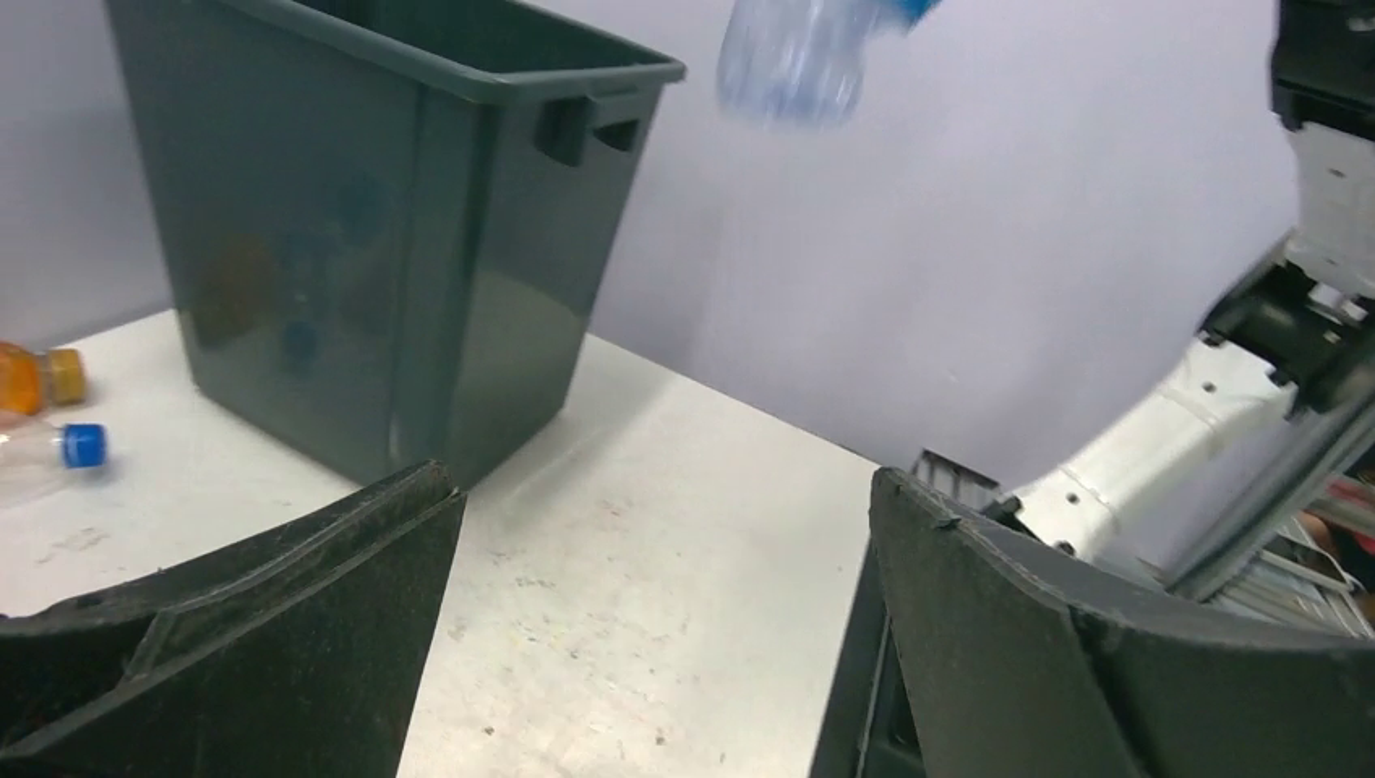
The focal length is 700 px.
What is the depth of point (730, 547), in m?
0.620
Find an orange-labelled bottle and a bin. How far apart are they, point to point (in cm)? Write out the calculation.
Orange-labelled bottle: pixel (41, 376), depth: about 51.7 cm
Bin: pixel (393, 141), depth: about 37.8 cm
Difference across the image: about 34.5 cm
Depth difference = 51.7 - 37.8 = 13.9 cm
Distance = sqrt(difference across the image^2 + depth difference^2) = sqrt(34.5^2 + 13.9^2) = 37.2 cm
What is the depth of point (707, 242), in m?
0.816
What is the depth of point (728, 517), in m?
0.653
